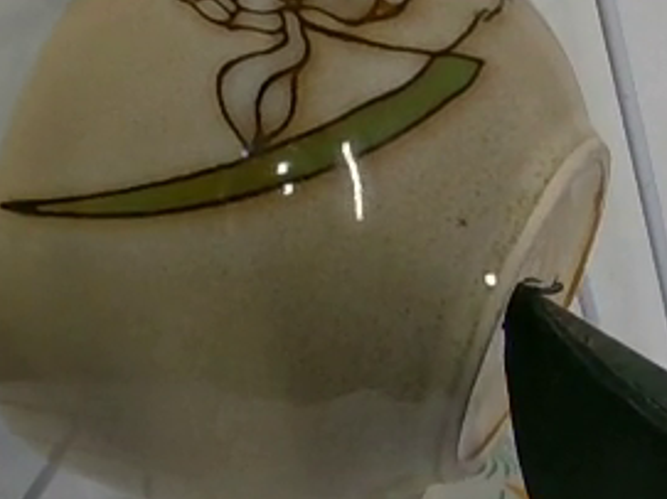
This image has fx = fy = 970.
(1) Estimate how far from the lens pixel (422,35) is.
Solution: 12.8 centimetres.
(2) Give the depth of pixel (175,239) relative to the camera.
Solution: 12.2 centimetres.
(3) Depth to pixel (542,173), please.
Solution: 13.6 centimetres.
